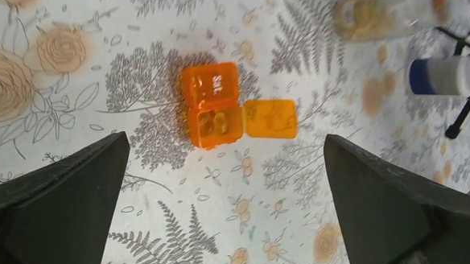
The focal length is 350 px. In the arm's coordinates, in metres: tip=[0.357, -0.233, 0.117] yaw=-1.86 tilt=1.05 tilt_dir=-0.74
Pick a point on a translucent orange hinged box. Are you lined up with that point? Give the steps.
Translucent orange hinged box: at (209, 81)
Going straight down, the gripper lands at: (132, 128)
Offset right in the picture: about 0.044 m
Offset up in the picture: about 0.033 m
Picture right, in the arm's axes = (cos(yaw), sin(yaw)) = (cos(-1.86), sin(-1.86)) = (-0.285, -0.958)
Picture up, in the arm's axes = (-sin(yaw), cos(yaw)) = (0.958, -0.285)
Move = offset right * picture right + offset up * picture up = 0.044 * (-0.285, -0.958) + 0.033 * (0.958, -0.285) = (0.019, -0.052) m
Target = tip + move = (0.357, -0.233) + (0.019, -0.052) = (0.376, -0.285) m
Length of the move = sqrt(0.019^2 + (-0.052)^2) = 0.055 m
Lined up (within 0.02 m)? 0.055 >= 0.02, so no
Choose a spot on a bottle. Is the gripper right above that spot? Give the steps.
Bottle: at (385, 13)
Going straight down, the gripper lands at: (132, 128)
Offset right in the picture: about 0.218 m
Offset up in the picture: about 0.103 m
Picture right, in the arm's axes = (cos(yaw), sin(yaw)) = (cos(-1.86), sin(-1.86)) = (-0.285, -0.958)
Picture up, in the arm's axes = (-sin(yaw), cos(yaw)) = (0.958, -0.285)
Move = offset right * picture right + offset up * picture up = 0.218 * (-0.285, -0.958) + 0.103 * (0.958, -0.285) = (0.037, -0.238) m
Target = tip + move = (0.357, -0.233) + (0.037, -0.238) = (0.394, -0.471) m
Length of the move = sqrt(0.037^2 + (-0.238)^2) = 0.241 m
Lined up (within 0.02 m)? 0.241 >= 0.02, so no
